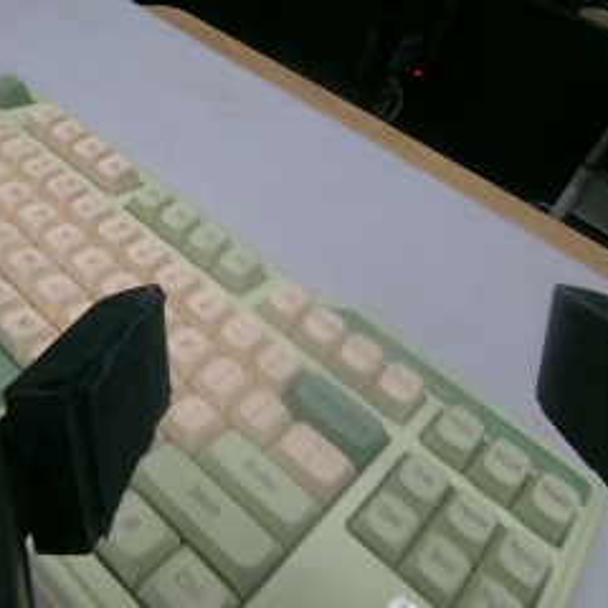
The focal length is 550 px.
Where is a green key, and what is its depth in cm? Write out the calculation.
Pixel: (279, 505)
Opposite edges: (215, 441), (305, 530)
Apparent span = sqrt((305 - 215)**2 + (530 - 441)**2) = 127 px
True span ~ 3.9 cm
Depth = focal length * true span / apparent span = 550 * 3.9 / 127 = 16.9 cm
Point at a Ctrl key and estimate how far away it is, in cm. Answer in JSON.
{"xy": [171, 581], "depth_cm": 14.4}
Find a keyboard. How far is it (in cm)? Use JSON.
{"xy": [343, 487], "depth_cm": 18.0}
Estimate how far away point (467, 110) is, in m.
1.736
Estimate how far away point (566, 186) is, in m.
1.583
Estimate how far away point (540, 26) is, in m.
1.084
